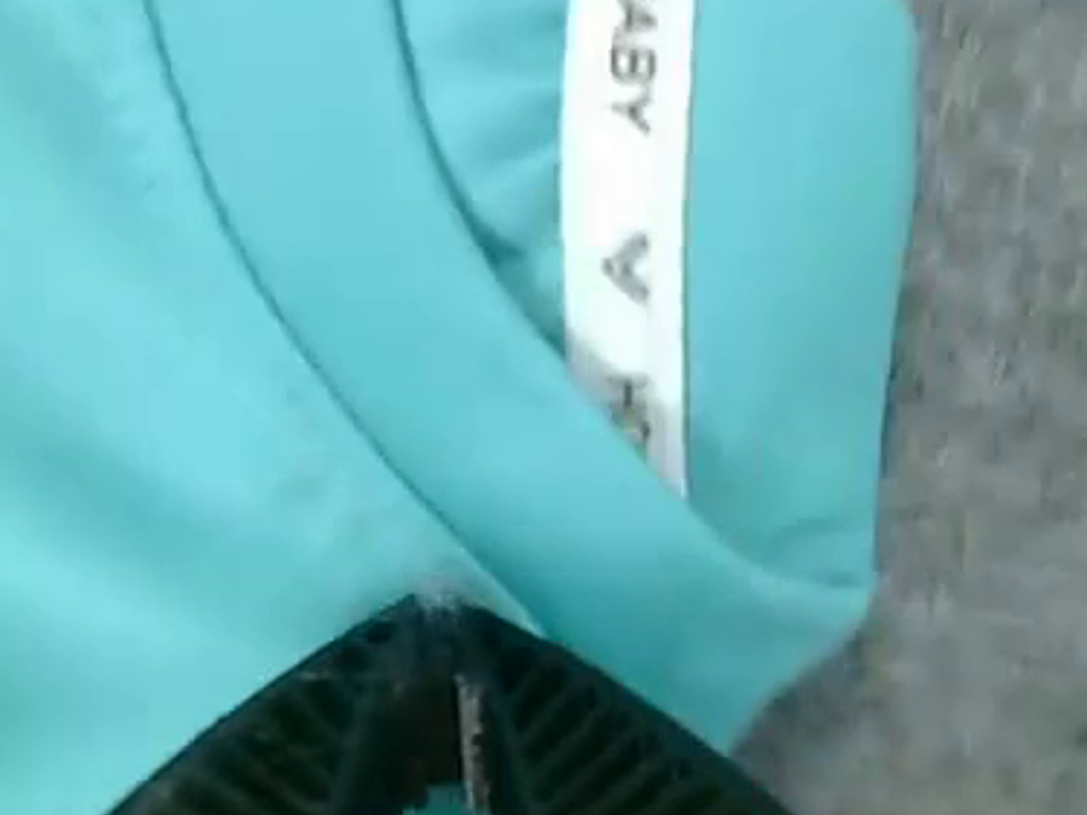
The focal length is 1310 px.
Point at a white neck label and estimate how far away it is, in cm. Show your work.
Location: (630, 189)
Opposite edges: (559, 190), (687, 191)
Size in pixels = sqrt((687 - 559)^2 + (191 - 190)^2) = 128 px
Actual size ≈ 1.3 cm
Distance from the camera = focal length * actual size / size in pixels = 1310 * 1.3 / 128 = 13.3 cm
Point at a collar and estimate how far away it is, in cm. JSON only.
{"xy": [308, 276], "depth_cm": 13.5}
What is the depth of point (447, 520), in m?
0.138
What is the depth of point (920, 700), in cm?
15.4
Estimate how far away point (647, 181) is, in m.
0.137
